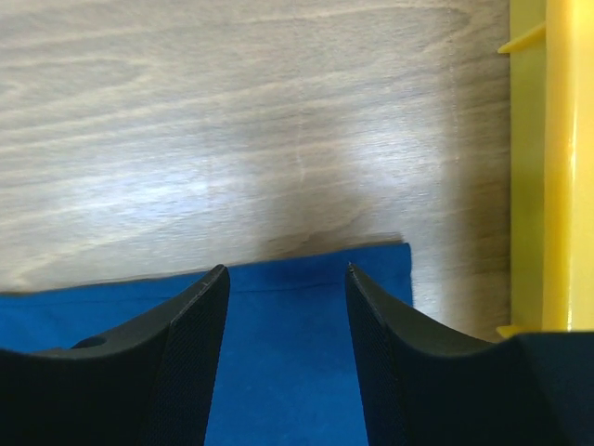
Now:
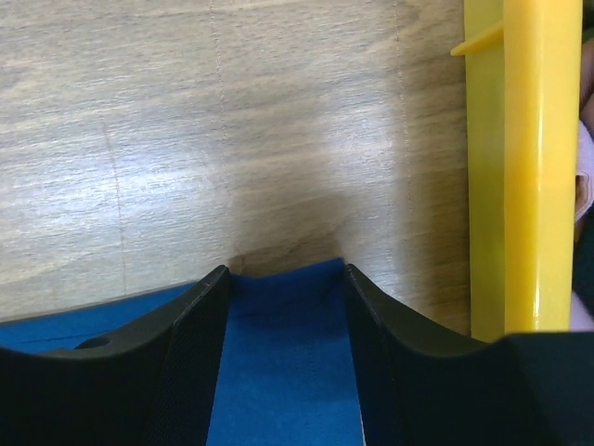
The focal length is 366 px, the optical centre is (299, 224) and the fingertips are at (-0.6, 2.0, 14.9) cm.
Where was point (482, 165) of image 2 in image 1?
[522, 147]
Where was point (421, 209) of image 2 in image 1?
[467, 188]
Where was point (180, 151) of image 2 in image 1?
[262, 134]
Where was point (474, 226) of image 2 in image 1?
[515, 202]
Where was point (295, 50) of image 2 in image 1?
[363, 50]
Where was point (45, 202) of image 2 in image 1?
[149, 174]
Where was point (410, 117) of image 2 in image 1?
[459, 107]
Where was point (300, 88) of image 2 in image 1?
[365, 82]
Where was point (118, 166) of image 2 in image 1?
[211, 145]
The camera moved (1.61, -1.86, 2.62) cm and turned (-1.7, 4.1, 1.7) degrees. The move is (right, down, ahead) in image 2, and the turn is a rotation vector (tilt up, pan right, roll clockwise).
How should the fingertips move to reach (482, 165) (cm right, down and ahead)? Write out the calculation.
Match in image 1: (522, 147)
Lens distortion: small
With the camera's turn undone = (522, 147) rotated by (1.7, -4.1, -1.7) degrees = (486, 133)
Parallax in y = 133 - 165 = -32 px
Pixels from centre = 133 - 224 = -91 px
Depth = (focal length * move down - pixels from centre * move ahead) / parallax = (366 * (-1.86) - (-91) * 2.62) / (-32) = (-680.76 - (-238.42)) / (-32) = -442.34 / (-32) = 13.8 cm
Right of the camera = (x - centre x) * depth / focal length = (482 - 299) * 13.8 / 366 = 6.9 cm
Down from the camera = (y - centre y) * depth / focal length = (165 - 224) * 13.8 / 366 = -2.2 cm
Offset = (right, down, depth) - fingertips = (6.9, -2.2, 13.8) - (-0.6, 2.0, 14.9) = (7.5, -4.2, -1.1) cm
Between the fingers? no
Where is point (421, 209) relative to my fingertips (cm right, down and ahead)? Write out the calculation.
Match in image 1: (467, 188)
Lens distortion: small
With the camera's turn undone = (467, 188) rotated by (1.7, -4.1, -1.7) degrees = (436, 174)
Parallax in y = 174 - 209 = -35 px
Pixels from centre = 174 - 224 = -50 px
Depth = (focal length * move down - pixels from centre * move ahead) / parallax = (366 * (-1.86) - (-50) * 2.62) / (-35) = (-680.76 - (-131)) / (-35) = -549.76 / (-35) = 15.7 cm
Right of the camera = (x - centre x) * depth / focal length = (421 - 299) * 15.7 / 366 = 5.2 cm
Down from the camera = (y - centre y) * depth / focal length = (209 - 224) * 15.7 / 366 = -0.6 cm
Offset = (right, down, depth) - fingertips = (5.2, -0.6, 15.7) - (-0.6, 2.0, 14.9) = (5.8, -2.6, 0.8) cm
Between the fingers? no
